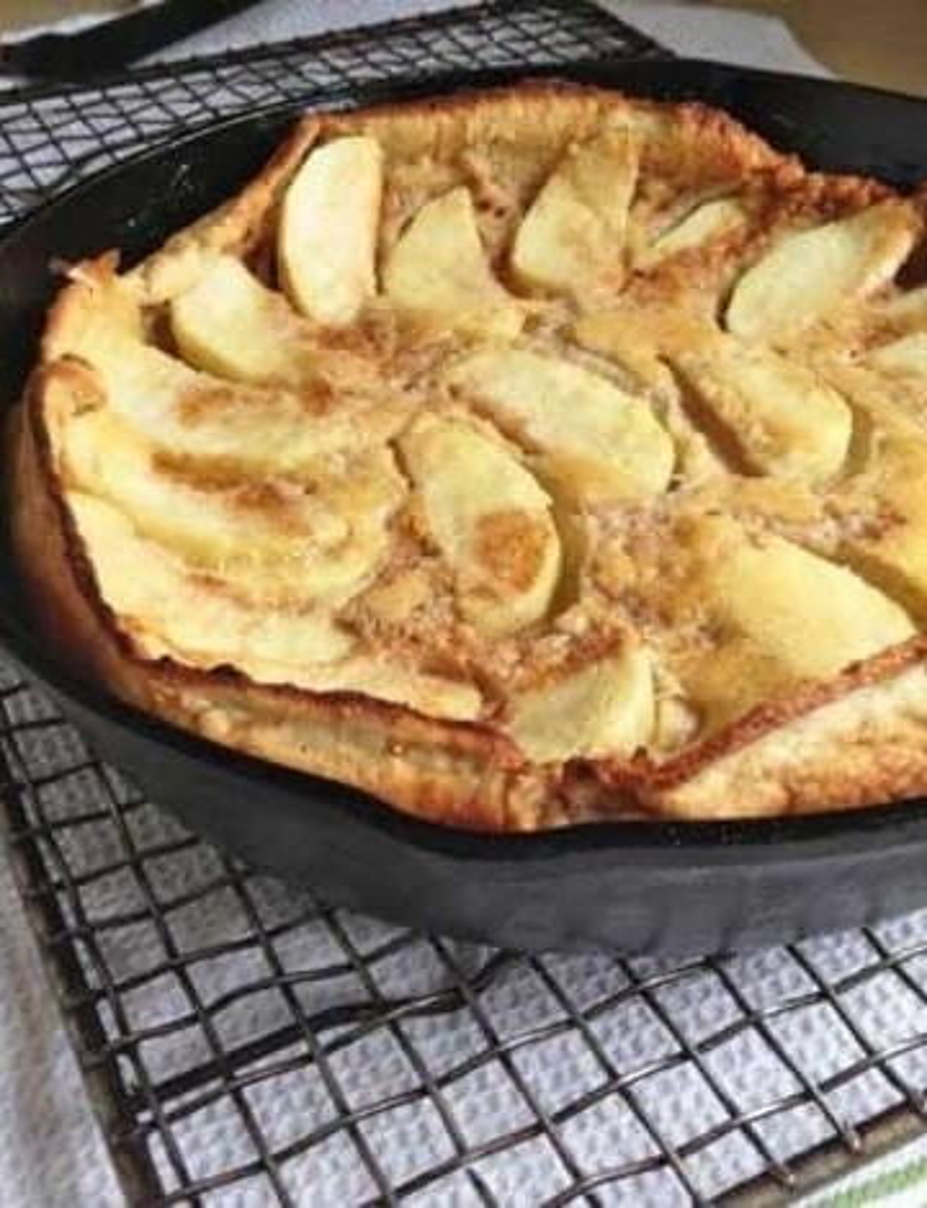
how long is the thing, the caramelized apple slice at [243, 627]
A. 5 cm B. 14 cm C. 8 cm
C

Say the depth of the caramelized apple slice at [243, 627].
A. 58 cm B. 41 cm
A

